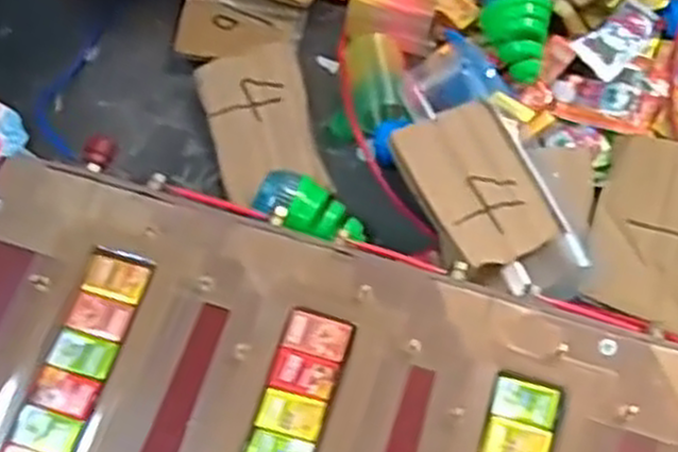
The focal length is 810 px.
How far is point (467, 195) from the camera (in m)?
0.389
